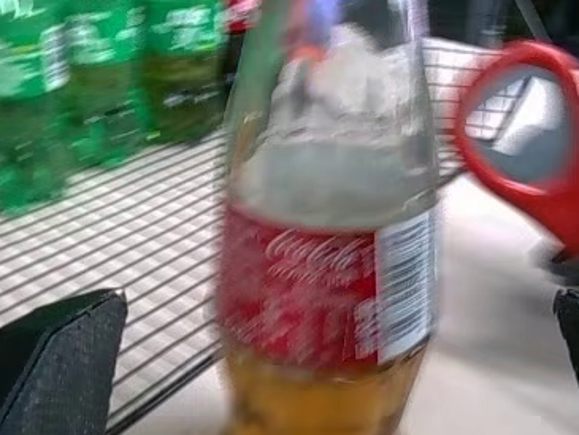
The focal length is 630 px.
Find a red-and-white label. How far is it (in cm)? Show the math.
Position in the image: (313, 299)
Edge pixels: (218, 285), (434, 292)
Span in pixels = sqrt((434 - 218)^2 + (292 - 285)^2) = 216 px
Physical span ≈ 5.0 cm
Depth = focal length * physical span / span in pixels = 630 * 5.0 / 216 = 14.6 cm
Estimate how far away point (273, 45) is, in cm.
12.9
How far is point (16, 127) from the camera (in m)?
0.324
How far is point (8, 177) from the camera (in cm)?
34.1
